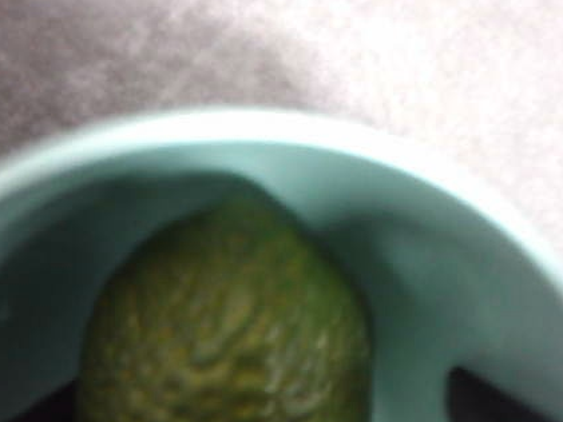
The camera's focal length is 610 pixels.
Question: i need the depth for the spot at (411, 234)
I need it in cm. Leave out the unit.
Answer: 12.5

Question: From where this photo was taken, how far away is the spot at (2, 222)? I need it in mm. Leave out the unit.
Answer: 116

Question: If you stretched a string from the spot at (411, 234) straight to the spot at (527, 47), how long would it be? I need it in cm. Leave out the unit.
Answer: 6.8

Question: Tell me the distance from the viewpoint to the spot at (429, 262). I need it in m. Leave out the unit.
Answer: 0.124

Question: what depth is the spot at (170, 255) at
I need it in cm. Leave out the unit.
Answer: 9.6

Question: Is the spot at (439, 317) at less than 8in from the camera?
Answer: yes

